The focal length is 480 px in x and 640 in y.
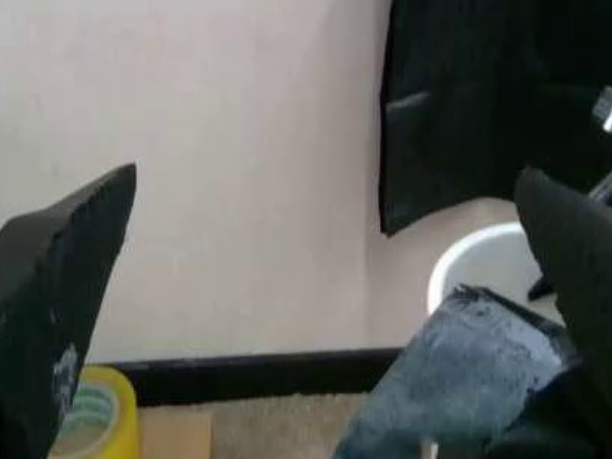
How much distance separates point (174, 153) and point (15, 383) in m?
0.492

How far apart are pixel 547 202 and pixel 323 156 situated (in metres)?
0.466

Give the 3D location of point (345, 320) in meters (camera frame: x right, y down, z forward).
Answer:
(0.053, 0.090, 0.652)

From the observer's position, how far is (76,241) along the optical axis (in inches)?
3.73

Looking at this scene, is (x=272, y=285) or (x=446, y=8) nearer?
(x=446, y=8)

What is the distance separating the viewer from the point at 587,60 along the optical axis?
52.0 centimetres

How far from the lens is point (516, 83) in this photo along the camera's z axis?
21.38 inches

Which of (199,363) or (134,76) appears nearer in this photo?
(134,76)

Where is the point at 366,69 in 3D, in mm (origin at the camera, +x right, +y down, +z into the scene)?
(70, -138, 548)

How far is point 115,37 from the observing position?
50.0 cm

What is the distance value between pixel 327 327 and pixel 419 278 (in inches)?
5.17

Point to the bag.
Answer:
[467, 373]

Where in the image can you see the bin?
(467, 254)

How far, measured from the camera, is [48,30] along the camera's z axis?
0.489 m

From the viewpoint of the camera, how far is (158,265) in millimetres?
591

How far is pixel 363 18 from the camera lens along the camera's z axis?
530mm

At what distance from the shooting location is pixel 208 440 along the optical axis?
1.767ft

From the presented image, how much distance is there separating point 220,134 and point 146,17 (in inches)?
4.94
